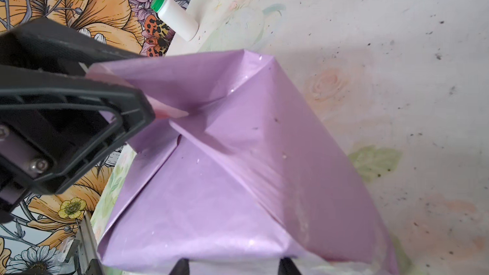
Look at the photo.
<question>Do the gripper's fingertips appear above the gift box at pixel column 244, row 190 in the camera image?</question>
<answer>No.</answer>
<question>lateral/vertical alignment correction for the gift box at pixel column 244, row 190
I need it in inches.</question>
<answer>Right by 0.2in, then up by 1.5in.</answer>
